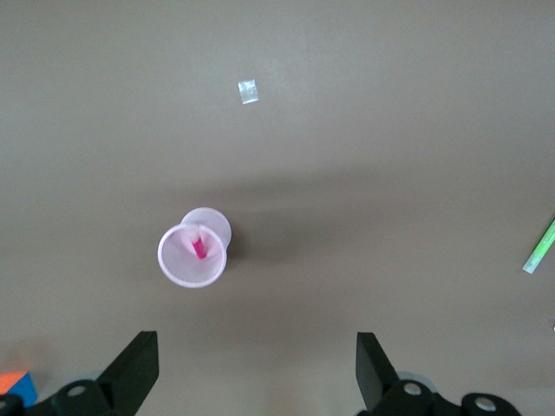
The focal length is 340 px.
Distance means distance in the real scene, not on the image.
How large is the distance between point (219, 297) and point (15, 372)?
0.400 m

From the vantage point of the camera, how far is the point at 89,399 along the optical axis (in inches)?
3.89

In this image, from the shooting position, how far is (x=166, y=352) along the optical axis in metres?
0.596

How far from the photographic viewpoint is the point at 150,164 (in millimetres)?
496

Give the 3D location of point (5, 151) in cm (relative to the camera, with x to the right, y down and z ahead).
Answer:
(-39.8, -8.8, 48.4)

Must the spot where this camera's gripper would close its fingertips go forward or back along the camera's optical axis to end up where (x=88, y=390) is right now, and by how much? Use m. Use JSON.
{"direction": "back", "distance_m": 0.061}

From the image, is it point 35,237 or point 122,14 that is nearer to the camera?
point 122,14

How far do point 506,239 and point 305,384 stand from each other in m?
0.435

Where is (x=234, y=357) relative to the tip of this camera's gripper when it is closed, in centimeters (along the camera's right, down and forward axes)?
(-7.2, 20.1, 43.9)

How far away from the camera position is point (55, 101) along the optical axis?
46.6 centimetres

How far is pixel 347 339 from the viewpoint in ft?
1.965

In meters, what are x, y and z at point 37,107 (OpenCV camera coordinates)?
(-0.340, -0.147, 0.467)

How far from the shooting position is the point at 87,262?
539 millimetres

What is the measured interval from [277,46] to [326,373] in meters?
0.559

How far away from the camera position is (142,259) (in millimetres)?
541

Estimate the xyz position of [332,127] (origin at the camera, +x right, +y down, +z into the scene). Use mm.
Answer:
(76, -122, 489)

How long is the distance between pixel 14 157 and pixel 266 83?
0.383 meters

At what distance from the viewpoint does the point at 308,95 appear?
18.69 inches

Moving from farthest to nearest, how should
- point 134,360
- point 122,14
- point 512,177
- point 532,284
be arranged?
point 532,284
point 512,177
point 122,14
point 134,360

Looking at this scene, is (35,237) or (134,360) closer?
(134,360)

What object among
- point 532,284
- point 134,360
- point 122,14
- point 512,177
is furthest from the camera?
point 532,284

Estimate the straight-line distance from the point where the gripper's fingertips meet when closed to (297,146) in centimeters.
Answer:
36.9

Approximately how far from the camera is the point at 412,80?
1.550ft

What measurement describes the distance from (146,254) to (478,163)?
1.768ft

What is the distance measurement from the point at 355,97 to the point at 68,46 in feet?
1.296

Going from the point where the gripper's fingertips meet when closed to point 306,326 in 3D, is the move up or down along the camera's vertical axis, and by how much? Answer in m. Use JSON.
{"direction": "down", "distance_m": 0.139}

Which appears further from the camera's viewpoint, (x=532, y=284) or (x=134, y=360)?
(x=532, y=284)
